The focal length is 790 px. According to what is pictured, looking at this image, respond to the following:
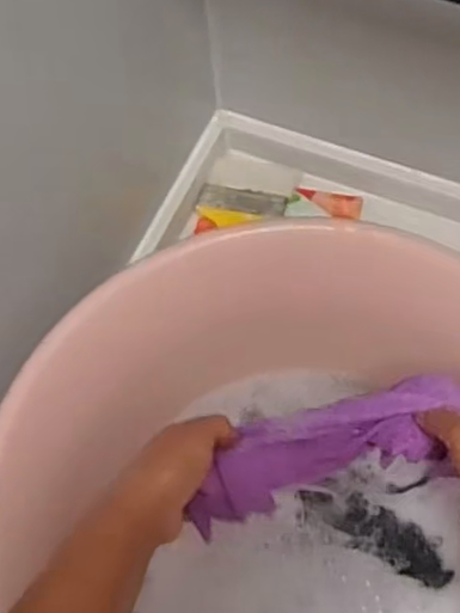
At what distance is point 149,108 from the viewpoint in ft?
2.319

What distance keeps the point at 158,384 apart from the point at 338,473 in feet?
0.518

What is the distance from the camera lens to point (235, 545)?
2.005ft

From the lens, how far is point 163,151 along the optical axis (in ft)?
2.528

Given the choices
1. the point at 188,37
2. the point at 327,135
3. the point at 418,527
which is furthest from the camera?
the point at 327,135

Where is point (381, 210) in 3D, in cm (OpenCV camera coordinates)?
(16.9, -10.5, 87.2)

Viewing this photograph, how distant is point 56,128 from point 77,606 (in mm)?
324

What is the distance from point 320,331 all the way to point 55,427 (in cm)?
21.9

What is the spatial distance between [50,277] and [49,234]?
0.120 feet

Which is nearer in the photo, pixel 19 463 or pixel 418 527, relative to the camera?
pixel 19 463

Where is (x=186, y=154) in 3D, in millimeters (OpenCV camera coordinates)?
(-41, -152, 824)

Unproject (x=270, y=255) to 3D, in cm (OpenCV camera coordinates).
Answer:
(3.3, -3.9, 61.8)

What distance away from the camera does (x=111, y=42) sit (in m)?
0.602

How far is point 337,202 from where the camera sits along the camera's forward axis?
823 mm

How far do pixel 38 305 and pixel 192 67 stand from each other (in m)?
0.285

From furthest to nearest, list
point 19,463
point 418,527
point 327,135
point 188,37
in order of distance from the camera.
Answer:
1. point 327,135
2. point 188,37
3. point 418,527
4. point 19,463

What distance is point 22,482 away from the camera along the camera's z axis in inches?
21.43

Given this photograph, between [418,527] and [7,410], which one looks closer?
[7,410]

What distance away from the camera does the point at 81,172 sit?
0.623 meters

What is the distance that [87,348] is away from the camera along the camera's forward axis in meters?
0.582

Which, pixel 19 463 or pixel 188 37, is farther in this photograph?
pixel 188 37

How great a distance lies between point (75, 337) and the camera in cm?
57.7

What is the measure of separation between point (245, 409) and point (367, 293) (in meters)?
0.149
